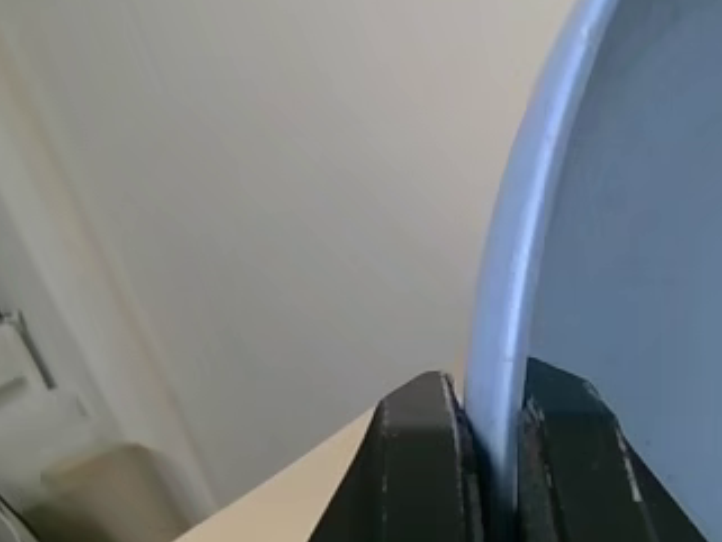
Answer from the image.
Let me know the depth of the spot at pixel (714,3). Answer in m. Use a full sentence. From the viewpoint of this photo, the spot at pixel (714,3) is 0.125 m away.
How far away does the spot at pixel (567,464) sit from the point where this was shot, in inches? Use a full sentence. The estimated depth of the spot at pixel (567,464) from the camera is 2.8 in.
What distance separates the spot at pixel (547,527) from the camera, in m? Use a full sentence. Seen from the camera, the spot at pixel (547,527) lies at a depth of 0.067 m.
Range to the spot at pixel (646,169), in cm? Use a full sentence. The spot at pixel (646,169) sits 12.2 cm from the camera.
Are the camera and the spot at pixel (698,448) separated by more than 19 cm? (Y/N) N
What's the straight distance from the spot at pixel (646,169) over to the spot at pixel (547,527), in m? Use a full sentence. The Euclidean distance from the spot at pixel (646,169) to the spot at pixel (547,527) measures 0.069 m.
